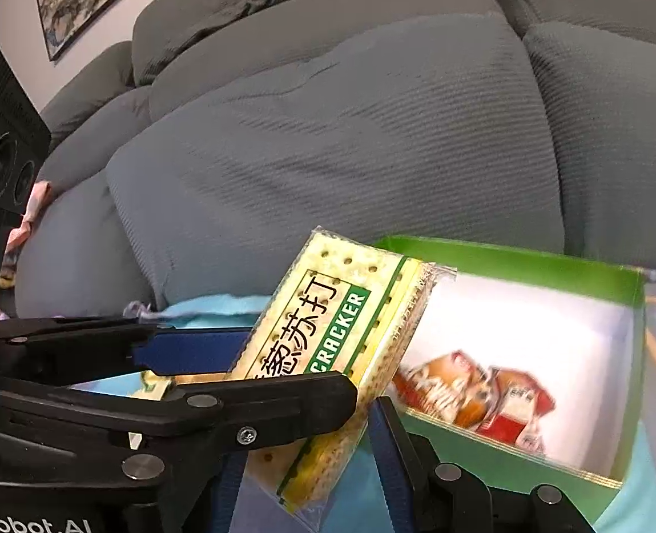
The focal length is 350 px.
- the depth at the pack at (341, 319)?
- I'd estimate 12.7 cm.
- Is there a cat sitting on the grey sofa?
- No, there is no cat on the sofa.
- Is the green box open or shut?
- The green box is open.
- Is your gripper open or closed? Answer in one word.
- Open
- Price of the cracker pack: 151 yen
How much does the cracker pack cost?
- The cracker pack costs 151 yen.
